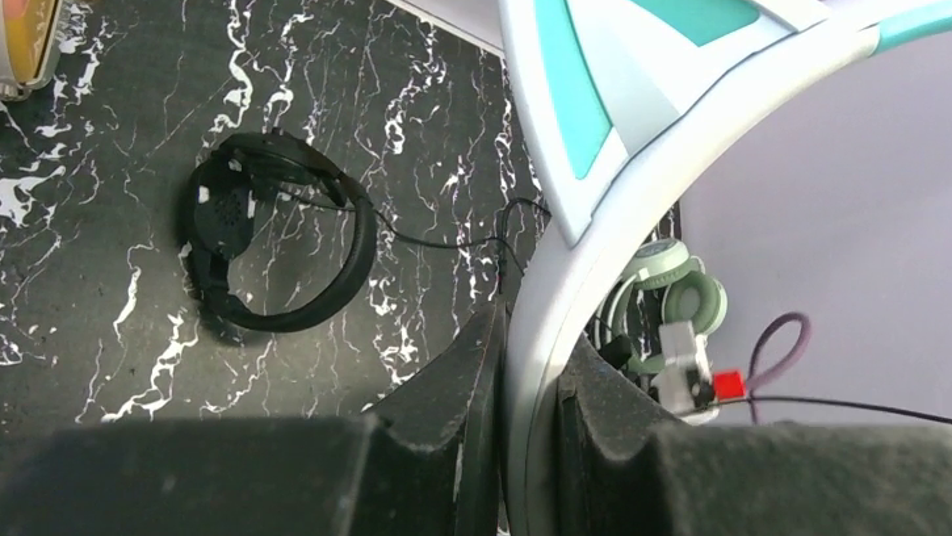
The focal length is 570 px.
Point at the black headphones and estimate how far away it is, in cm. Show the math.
Location: (265, 162)
Endpoints: (192, 172), (351, 300)
Size in pixels = sqrt((351 - 192)^2 + (300 - 172)^2) = 204 px
Actual size ≈ 17.4 cm
Distance = focal length * actual size / size in pixels = 570 * 17.4 / 204 = 48.6 cm
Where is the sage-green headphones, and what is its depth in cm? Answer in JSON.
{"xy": [663, 267], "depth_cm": 79.5}
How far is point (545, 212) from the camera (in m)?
0.795
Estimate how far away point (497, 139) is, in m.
0.768
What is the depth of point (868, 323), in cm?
75.1
